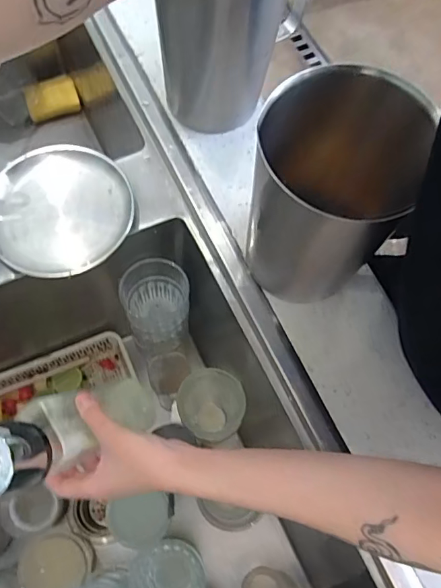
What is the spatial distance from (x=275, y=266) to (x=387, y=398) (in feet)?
0.572

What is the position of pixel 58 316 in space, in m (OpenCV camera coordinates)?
(-0.279, 0.044, 0.749)

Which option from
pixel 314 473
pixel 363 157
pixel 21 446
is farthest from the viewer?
pixel 363 157

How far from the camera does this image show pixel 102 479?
1.185 ft

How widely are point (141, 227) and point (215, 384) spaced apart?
0.735 feet

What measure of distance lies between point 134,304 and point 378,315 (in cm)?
30.1

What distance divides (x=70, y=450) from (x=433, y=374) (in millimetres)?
312

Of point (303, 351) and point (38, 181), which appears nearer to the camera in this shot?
point (303, 351)

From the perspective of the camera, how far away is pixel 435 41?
0.310 meters

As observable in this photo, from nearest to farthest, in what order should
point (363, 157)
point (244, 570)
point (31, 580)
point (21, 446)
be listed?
point (21, 446)
point (363, 157)
point (31, 580)
point (244, 570)

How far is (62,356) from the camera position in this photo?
0.699 metres

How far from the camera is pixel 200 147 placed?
0.567m

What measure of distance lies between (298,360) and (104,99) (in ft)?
2.402

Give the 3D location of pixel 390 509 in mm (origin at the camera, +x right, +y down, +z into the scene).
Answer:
(111, 145, 294)

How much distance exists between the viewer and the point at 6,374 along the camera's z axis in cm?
66.0

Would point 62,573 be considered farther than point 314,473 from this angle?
Yes

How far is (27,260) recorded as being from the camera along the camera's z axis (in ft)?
1.607

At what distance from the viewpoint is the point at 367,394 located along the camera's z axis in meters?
0.456

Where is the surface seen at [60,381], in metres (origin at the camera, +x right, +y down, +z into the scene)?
(-0.263, 0.147, 0.705)

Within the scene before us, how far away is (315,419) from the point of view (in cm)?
43.5

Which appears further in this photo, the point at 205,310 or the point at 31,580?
the point at 205,310

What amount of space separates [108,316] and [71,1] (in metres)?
0.532

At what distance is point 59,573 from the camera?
0.527 meters
